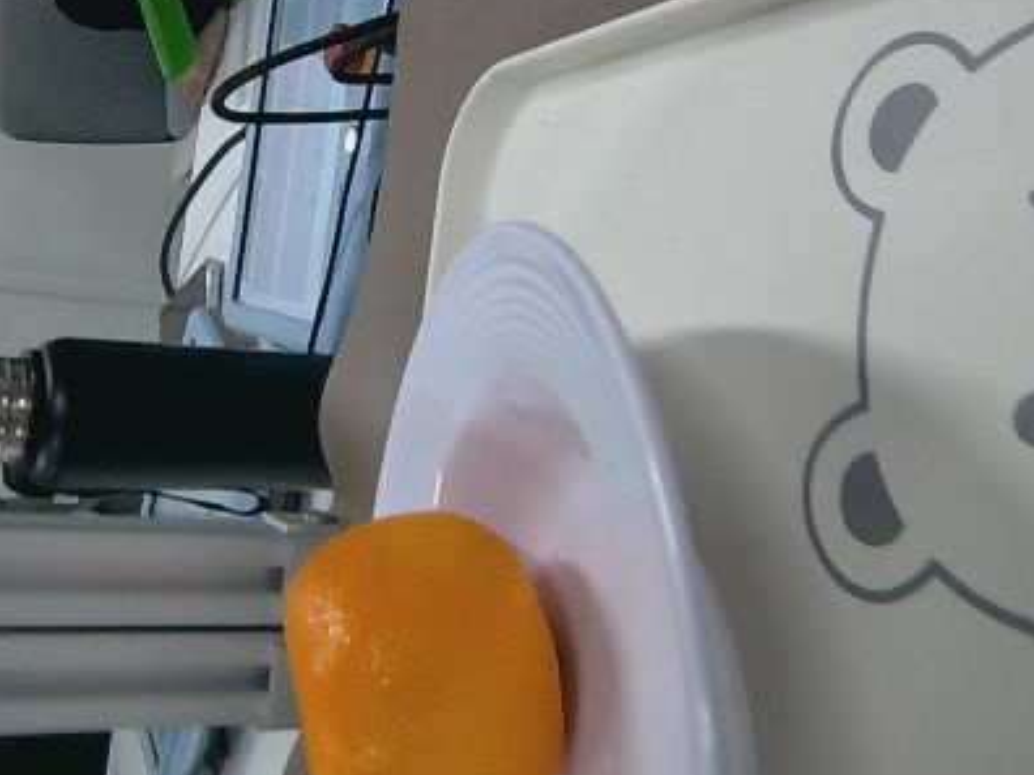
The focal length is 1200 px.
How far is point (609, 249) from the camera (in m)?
0.306
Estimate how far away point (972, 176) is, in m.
0.211
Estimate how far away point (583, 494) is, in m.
0.233
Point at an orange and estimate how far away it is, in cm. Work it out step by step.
Position in the image: (424, 664)
Edge pixels: (299, 705), (557, 660)
Span in pixels = sqrt((557 - 299)^2 + (705 - 660)^2) = 262 px
Actual span: about 5.2 cm
Distance from the camera = focal length * actual span / span in pixels = 1200 * 5.2 / 262 = 23.8 cm
